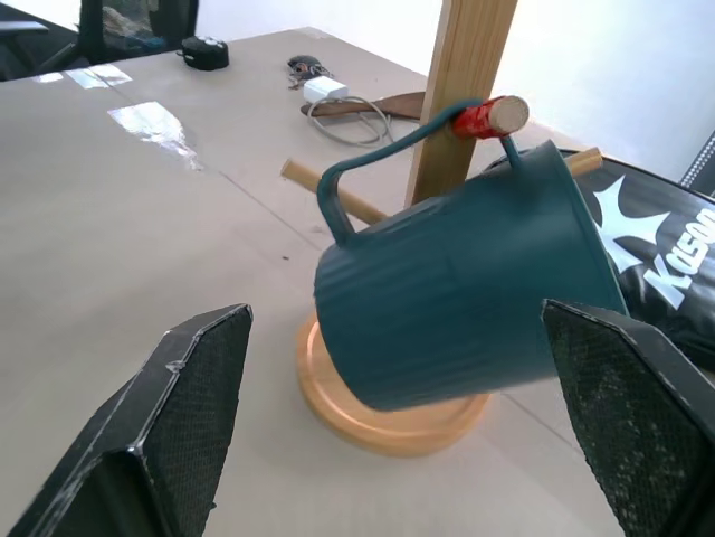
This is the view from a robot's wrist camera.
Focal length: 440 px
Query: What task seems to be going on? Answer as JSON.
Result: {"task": "hanging a mug on a rack or taking it off"}
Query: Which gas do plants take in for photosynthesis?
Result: Plants take in carbon dioxide for photosynthesis.
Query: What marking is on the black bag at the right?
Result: A pale starburst shape and lettering
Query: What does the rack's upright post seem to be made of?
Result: Light-coloured wood
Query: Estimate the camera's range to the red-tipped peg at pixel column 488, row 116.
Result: I'd estimate 5.7 inches.
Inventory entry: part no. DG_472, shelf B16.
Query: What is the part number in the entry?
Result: The part number is DG_472.
